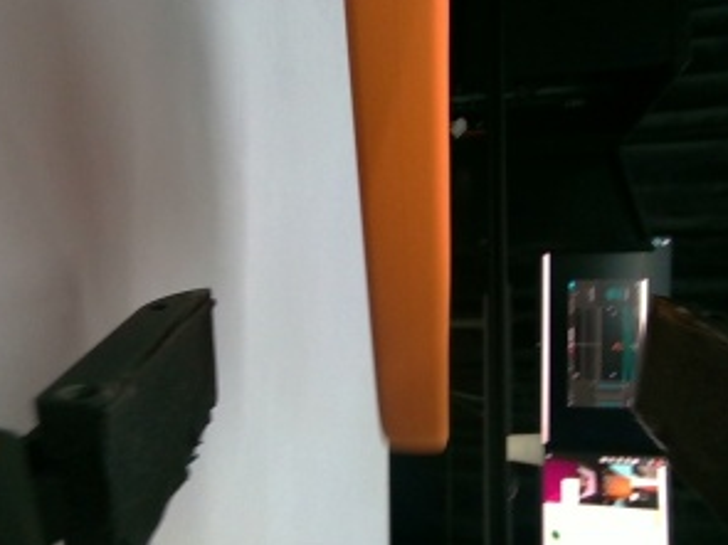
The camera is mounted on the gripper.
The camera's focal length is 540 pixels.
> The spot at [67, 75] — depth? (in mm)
Maybe 131 millimeters.
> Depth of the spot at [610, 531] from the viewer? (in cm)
Maybe 140.0 centimeters.
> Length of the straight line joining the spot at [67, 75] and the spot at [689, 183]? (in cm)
Roughly 250.1 centimeters in a straight line.
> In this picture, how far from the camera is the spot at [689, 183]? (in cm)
About 217.3 centimeters from the camera.
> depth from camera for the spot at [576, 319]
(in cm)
The spot at [576, 319] sits about 135.3 centimeters away.
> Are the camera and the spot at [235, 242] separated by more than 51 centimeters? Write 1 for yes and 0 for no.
0
